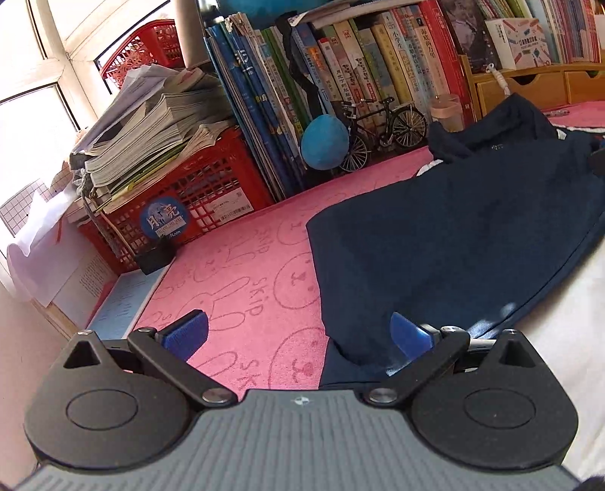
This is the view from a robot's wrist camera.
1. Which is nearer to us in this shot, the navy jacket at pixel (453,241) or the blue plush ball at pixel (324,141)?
navy jacket
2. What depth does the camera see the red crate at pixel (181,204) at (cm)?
42.5
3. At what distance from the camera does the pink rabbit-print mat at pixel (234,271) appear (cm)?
33.4
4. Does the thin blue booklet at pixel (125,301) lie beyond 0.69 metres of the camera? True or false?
False.
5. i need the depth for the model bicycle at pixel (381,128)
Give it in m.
0.404
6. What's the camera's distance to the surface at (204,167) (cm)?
39.4
